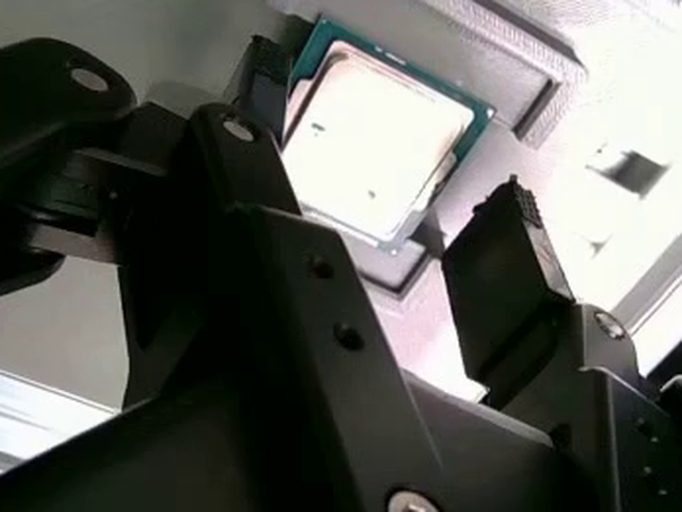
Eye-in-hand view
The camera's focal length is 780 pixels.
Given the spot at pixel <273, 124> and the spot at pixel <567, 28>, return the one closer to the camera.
The spot at pixel <273, 124> is closest.
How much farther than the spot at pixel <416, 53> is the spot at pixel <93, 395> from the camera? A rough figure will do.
My estimate is 2 inches.
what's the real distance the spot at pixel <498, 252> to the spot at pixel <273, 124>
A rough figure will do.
Close to 2 inches.
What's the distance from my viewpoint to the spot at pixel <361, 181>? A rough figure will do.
It's roughly 6 inches from the lens.
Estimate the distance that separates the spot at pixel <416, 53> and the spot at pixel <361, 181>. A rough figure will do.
~1 inch
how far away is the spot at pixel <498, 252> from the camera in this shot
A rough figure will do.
The depth is 6 inches.
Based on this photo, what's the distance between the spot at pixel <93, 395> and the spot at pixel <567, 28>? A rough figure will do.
About 6 inches apart.
